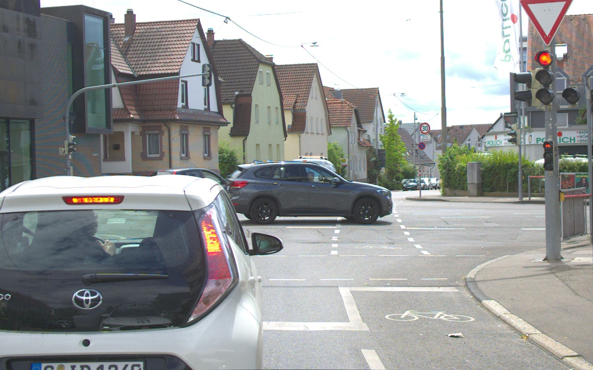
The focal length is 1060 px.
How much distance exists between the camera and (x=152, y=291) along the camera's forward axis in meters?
4.79

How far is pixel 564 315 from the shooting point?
1054 centimetres

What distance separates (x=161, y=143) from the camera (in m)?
62.8

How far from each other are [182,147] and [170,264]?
57547mm

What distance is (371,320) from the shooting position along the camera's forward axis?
420 inches

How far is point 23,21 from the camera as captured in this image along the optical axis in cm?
4530

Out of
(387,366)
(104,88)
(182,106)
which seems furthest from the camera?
(182,106)

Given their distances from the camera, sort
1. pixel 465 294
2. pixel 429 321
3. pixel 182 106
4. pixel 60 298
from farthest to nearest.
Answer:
pixel 182 106
pixel 465 294
pixel 429 321
pixel 60 298

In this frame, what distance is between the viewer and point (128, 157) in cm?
6300

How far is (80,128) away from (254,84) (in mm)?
29463

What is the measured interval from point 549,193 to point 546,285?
110 ft

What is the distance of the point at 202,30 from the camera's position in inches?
2548

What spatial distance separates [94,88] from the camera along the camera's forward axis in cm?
4733

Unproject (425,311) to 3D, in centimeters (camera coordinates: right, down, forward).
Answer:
(142, 140, 1148)

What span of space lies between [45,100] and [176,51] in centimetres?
1793

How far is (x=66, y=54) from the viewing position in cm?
4987

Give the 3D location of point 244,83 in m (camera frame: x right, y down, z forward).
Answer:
(-3.61, -7.05, 76.36)

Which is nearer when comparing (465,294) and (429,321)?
(429,321)

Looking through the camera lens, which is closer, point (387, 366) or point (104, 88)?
point (387, 366)

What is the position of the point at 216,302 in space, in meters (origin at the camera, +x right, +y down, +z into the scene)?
(-0.36, 0.56, 4.87)

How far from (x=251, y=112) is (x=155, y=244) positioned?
232ft

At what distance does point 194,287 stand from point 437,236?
1925 centimetres

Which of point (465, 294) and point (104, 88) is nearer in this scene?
point (465, 294)
